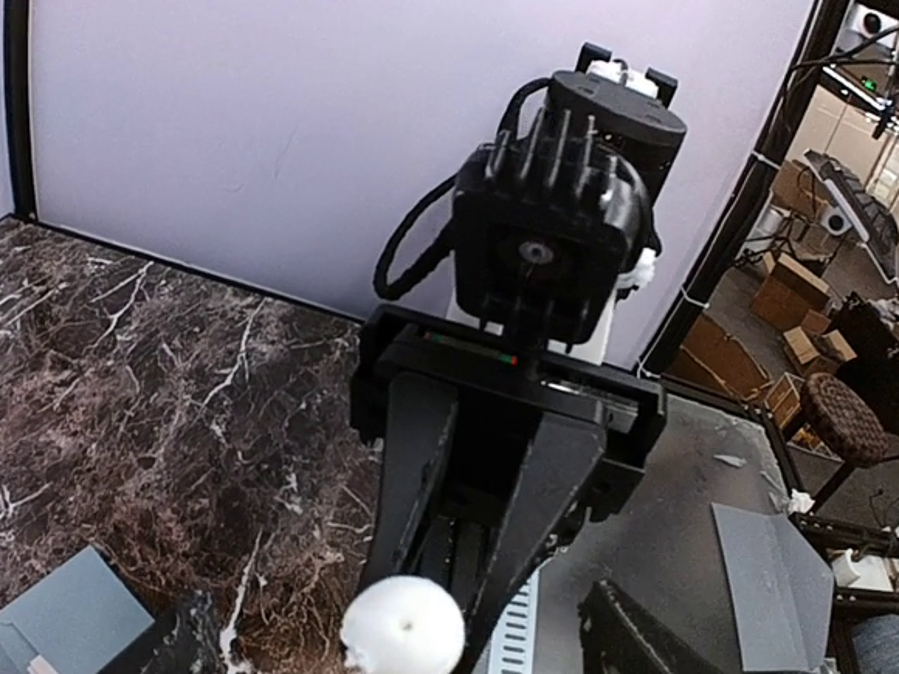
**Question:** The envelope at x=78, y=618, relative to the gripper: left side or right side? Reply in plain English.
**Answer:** For alignment with the envelope at x=78, y=618, the direction of travel is left.

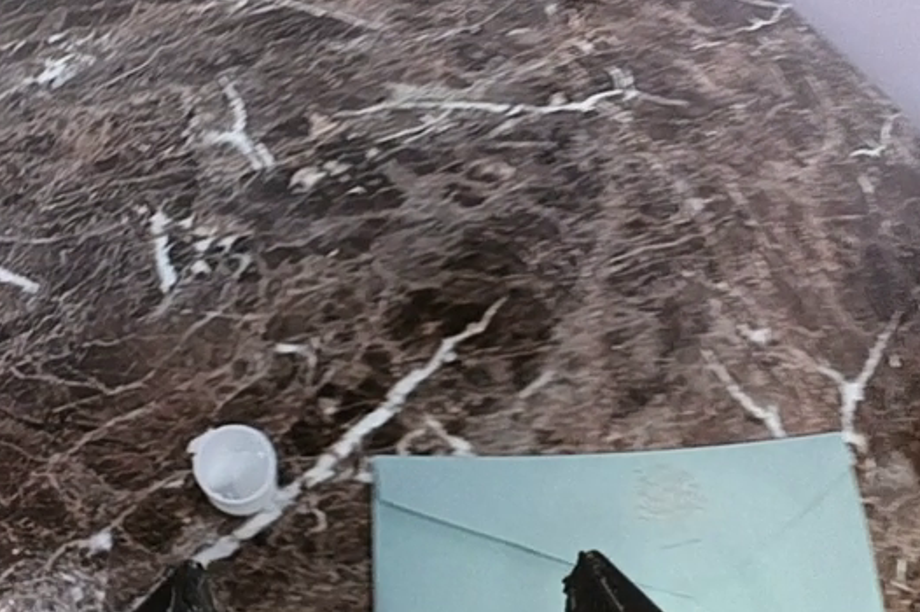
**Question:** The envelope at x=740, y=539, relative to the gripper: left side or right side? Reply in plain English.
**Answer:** For alignment with the envelope at x=740, y=539, the direction of travel is right.

